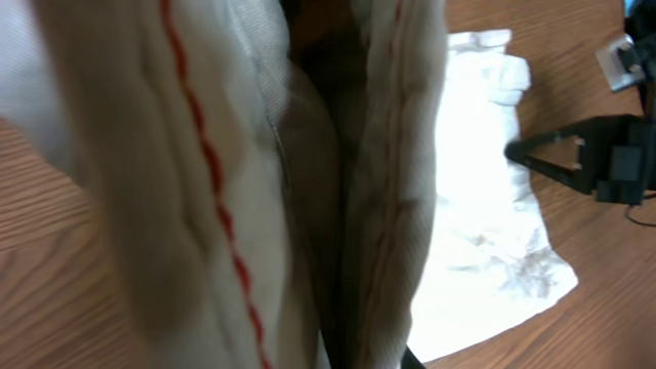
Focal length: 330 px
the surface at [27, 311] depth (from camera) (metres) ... 0.23
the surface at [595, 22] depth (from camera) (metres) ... 0.38
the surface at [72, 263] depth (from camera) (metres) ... 0.23
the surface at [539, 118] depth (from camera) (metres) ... 0.36
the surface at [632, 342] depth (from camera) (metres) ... 0.42
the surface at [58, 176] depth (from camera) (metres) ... 0.23
